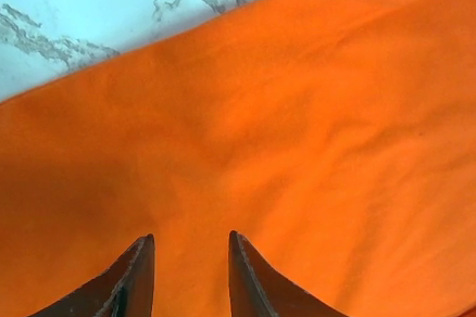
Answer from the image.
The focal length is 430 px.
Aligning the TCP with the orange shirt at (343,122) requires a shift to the right.
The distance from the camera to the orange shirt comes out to eighteen centimetres.
